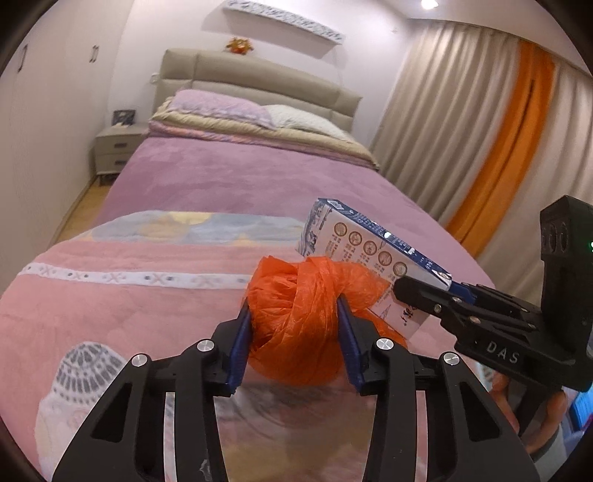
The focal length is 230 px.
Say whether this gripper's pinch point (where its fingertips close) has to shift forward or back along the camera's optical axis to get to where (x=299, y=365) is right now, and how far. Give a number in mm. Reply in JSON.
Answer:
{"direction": "back", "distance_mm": 29}

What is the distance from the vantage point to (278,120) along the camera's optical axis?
4.544ft

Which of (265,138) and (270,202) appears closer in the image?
(270,202)

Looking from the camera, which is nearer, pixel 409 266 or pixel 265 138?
pixel 409 266

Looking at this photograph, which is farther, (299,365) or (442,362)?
(299,365)

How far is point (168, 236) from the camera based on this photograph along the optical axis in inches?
9.05

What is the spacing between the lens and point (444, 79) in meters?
1.41

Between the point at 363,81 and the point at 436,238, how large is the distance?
1972 millimetres

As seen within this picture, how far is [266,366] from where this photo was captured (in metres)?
0.10

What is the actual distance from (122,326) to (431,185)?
2.24 meters

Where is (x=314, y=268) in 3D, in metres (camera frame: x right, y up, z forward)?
(0.010, -0.013, 0.131)

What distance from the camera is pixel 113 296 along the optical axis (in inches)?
5.84

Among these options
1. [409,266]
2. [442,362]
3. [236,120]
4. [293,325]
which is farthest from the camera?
[236,120]

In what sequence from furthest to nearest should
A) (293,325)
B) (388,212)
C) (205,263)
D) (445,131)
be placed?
(445,131), (388,212), (205,263), (293,325)

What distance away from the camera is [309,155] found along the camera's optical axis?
4.872 ft

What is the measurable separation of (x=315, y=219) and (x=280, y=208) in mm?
586

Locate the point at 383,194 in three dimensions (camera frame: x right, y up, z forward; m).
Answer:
(0.526, 0.318, 1.315)

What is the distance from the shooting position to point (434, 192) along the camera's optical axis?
179.6cm

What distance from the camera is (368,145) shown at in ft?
8.17

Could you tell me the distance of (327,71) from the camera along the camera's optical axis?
178.3 cm

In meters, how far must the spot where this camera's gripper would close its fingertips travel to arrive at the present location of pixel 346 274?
0.04

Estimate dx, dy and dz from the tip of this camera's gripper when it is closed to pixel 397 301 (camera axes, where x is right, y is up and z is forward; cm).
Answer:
(7.7, -0.8, 3.0)

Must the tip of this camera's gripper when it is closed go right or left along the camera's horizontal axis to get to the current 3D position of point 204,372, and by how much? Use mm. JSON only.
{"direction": "left", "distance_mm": 30}

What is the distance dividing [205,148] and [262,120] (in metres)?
0.48

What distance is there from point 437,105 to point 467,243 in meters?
1.33

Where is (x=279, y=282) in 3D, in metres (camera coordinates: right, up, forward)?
(-0.010, -0.019, 0.121)

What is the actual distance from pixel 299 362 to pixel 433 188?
85.59 inches
